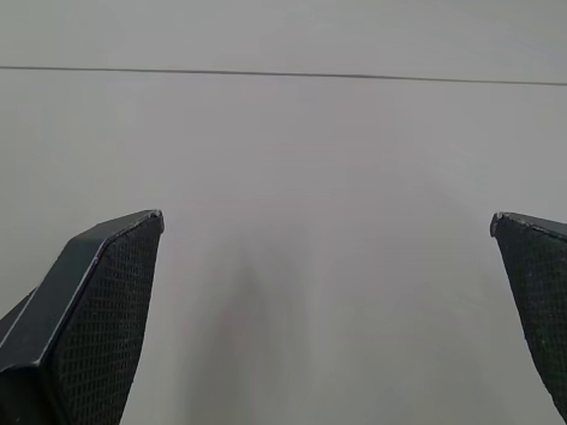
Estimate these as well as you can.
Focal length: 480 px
**What distance is pixel column 305, row 424 from the camera at?
[A] 405 mm
[B] 215 mm
[C] 61 mm
[D] 114 mm**
D

**Could you estimate how far pixel column 47, row 357 is from the camera?
[A] 29 mm
[B] 55 mm**
B

**If you stretched a string from pixel column 305, row 424 straight to pixel column 47, row 357, how long would it be?
[A] 75 mm
[B] 145 mm
[C] 279 mm
[D] 537 mm**
A

**How far from the camera would you say pixel column 138, row 295 is?
[A] 51 mm
[B] 85 mm**
B

